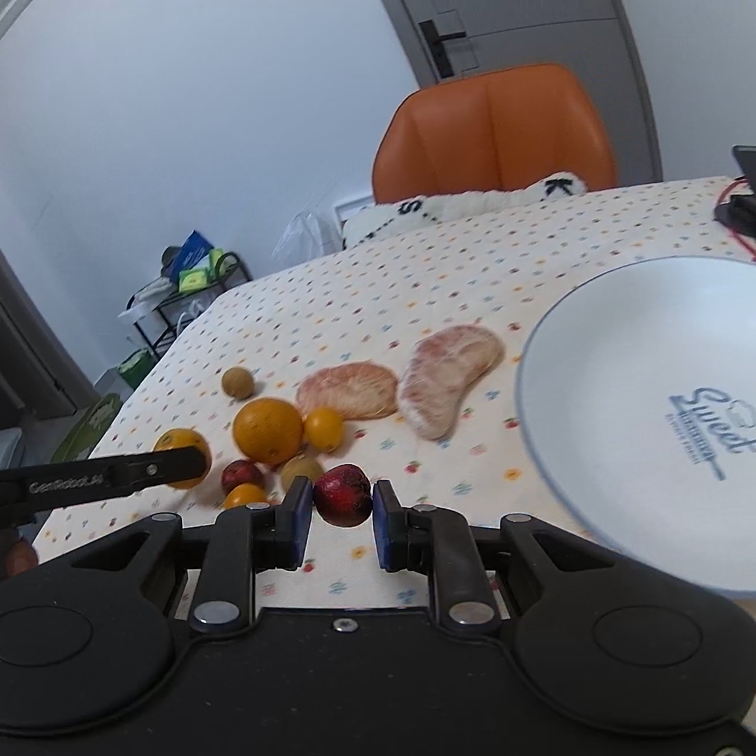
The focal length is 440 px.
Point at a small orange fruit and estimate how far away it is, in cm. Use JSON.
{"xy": [266, 426], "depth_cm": 24.4}
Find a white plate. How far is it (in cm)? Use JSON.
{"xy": [657, 381], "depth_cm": 18.3}
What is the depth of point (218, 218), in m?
1.812
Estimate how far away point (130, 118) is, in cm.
152.2
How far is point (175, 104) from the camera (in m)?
1.469
